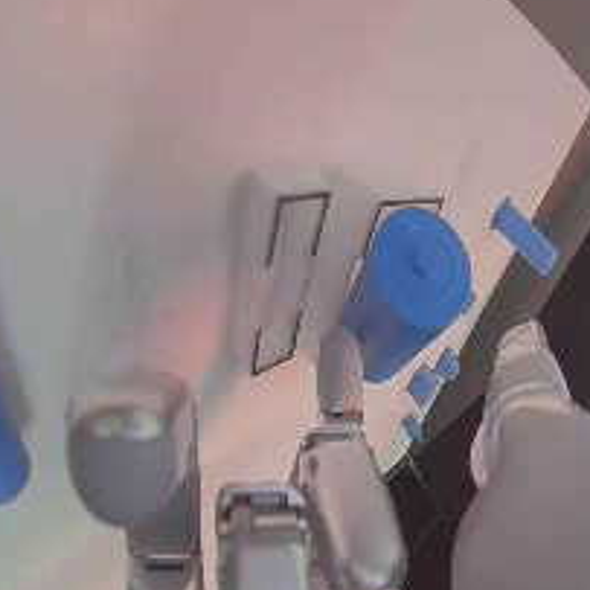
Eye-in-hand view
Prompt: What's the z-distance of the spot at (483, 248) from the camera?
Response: 243 millimeters

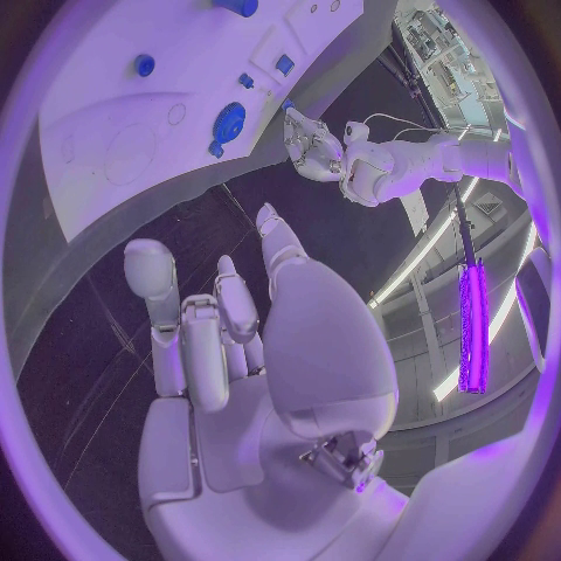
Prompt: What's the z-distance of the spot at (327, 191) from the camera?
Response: 906 millimeters

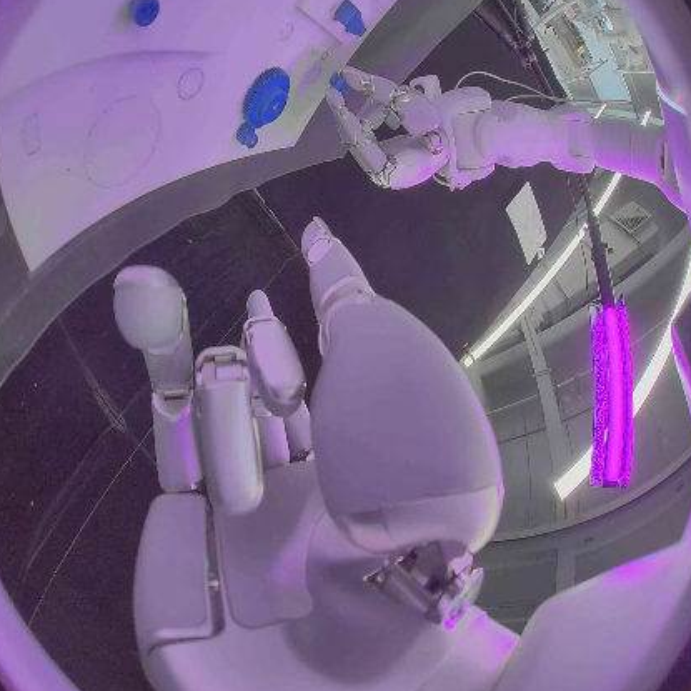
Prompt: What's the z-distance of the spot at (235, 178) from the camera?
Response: 269 millimeters

